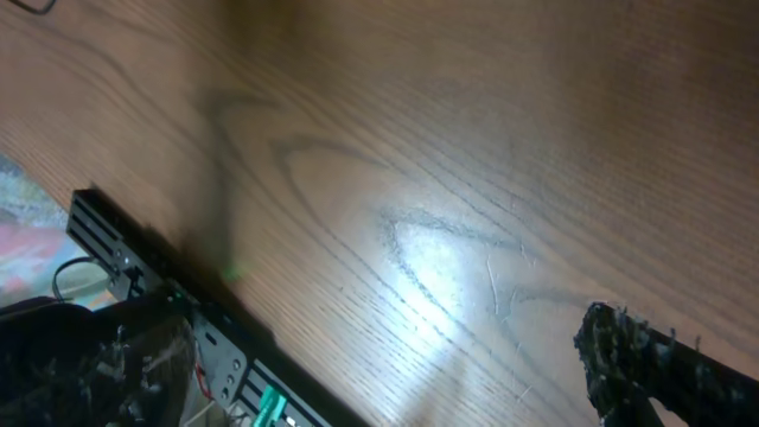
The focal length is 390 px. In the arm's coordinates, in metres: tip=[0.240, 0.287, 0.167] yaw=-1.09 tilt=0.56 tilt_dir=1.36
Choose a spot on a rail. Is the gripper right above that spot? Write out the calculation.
Rail: at (155, 285)
Where the gripper would land: (494, 244)
Offset right in the picture ≈ -0.314 m
Offset up in the picture ≈ -0.062 m
Picture right, in the arm's axes = (cos(yaw), sin(yaw)) = (cos(-1.09), sin(-1.09)) = (0.462, -0.887)
Picture up, in the arm's axes = (-sin(yaw), cos(yaw)) = (0.887, 0.462)
Move = offset right × picture right + offset up × picture up = -0.314 × (0.462, -0.887) + (-0.062) × (0.887, 0.462) = (-0.200, 0.250) m
Goal = tip + move = (0.240, 0.287) + (-0.200, 0.250) = (0.040, 0.537) m
Distance to move = √((-0.200)² + 0.250²) = 0.320 m
Lined up (within 0.02 m)? 0.320 ≥ 0.02, so no
